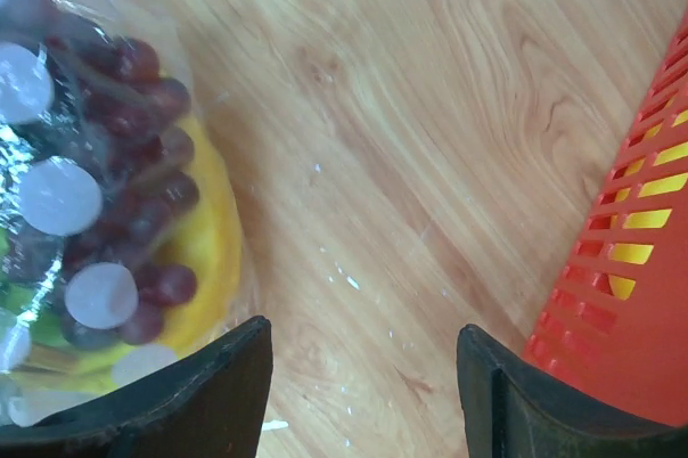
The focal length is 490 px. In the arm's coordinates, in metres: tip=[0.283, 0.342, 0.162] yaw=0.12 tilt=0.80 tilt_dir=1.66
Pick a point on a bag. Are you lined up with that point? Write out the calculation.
Bag: at (52, 194)
Spot straight below the gripper: (369, 282)
Offset right in the image ~ -0.109 m
Offset up in the image ~ 0.044 m
Image right, in the arm's axes = (cos(yaw), sin(yaw)) = (cos(0.12), sin(0.12)) = (0.993, 0.120)
Image up, in the arm's axes = (-sin(yaw), cos(yaw)) = (-0.120, 0.993)
Move = offset right * image right + offset up * image up = -0.109 * (0.993, 0.120) + 0.044 * (-0.120, 0.993) = (-0.114, 0.031) m
Goal = tip + move = (0.283, 0.342) + (-0.114, 0.031) = (0.169, 0.373) m
Distance to move = sqrt((-0.114)**2 + 0.031**2) = 0.118 m
Lined up (within 0.02 m)? 0.118 >= 0.02, so no
